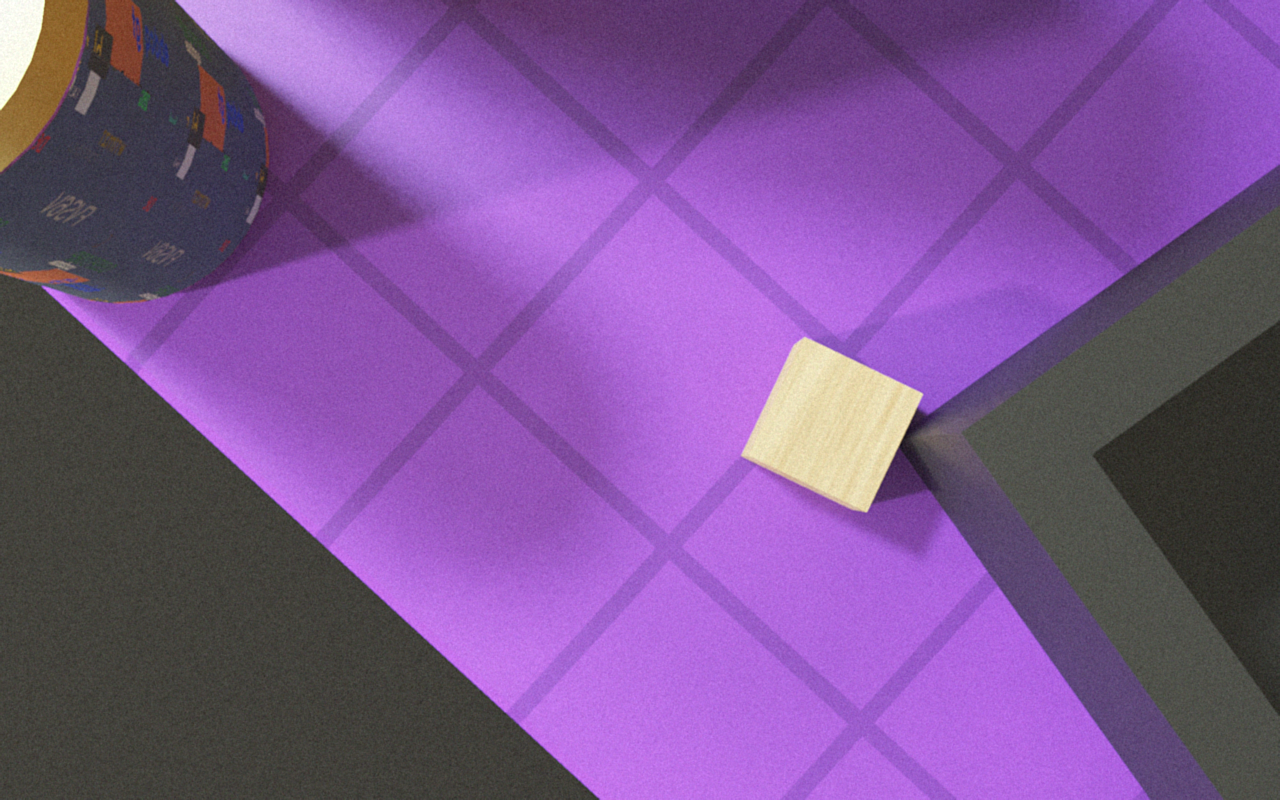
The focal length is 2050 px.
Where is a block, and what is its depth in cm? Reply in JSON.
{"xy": [831, 425], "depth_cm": 35.1}
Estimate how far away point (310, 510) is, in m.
0.37
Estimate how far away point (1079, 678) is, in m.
0.35
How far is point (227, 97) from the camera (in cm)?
33.2
